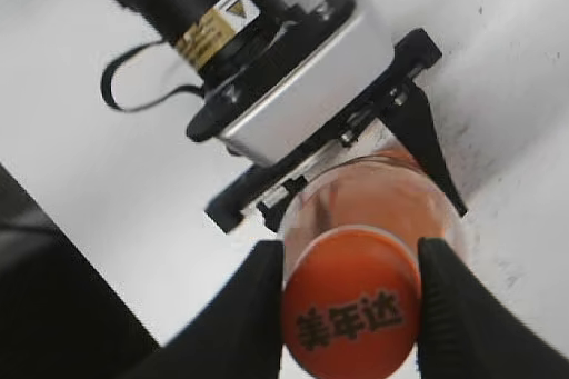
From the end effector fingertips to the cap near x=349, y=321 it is 2.2 centimeters.
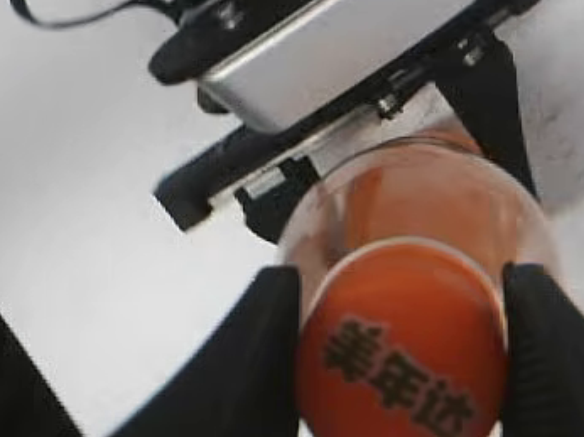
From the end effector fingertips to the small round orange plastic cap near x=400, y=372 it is 2.0 centimeters.
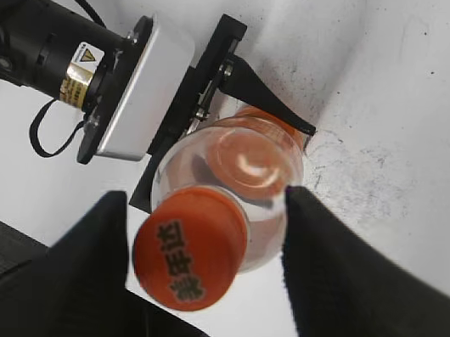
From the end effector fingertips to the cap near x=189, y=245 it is 2.4 centimeters.
